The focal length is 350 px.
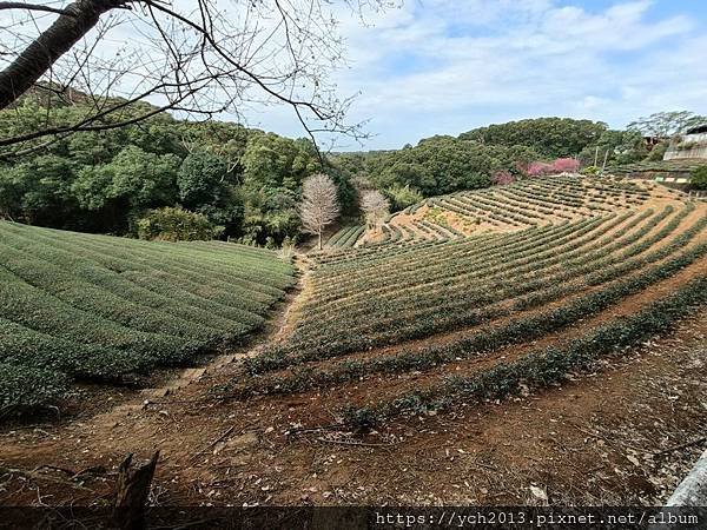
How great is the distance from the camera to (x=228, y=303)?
13.5 metres

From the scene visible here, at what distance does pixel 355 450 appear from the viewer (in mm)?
3689

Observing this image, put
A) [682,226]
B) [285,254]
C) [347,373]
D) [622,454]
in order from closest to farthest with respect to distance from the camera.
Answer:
1. [622,454]
2. [347,373]
3. [682,226]
4. [285,254]

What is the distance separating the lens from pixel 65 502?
2777mm

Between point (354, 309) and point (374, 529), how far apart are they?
33.5ft

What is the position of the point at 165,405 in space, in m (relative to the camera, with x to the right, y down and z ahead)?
(-2.85, 2.13, 5.34)

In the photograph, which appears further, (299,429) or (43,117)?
(299,429)

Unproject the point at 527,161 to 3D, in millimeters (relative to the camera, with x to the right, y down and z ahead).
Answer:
(33286, -19746, 67500)

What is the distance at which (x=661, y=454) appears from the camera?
3.52 m

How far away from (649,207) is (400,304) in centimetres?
2969

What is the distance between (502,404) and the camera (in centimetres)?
451

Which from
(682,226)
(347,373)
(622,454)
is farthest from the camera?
(682,226)

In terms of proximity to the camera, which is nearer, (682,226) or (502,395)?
(502,395)

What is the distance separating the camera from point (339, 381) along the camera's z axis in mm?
6090

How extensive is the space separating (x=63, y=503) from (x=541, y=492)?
12.8 ft

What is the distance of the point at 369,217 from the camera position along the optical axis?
4797 centimetres

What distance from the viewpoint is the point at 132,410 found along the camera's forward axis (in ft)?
17.2

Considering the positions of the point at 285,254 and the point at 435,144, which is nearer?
the point at 285,254

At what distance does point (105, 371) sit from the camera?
6.43m

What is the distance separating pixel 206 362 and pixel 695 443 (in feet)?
29.5

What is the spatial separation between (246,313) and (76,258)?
22.0 ft

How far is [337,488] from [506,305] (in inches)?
339

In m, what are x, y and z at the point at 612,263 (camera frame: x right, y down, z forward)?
(10.30, -0.07, 14.03)
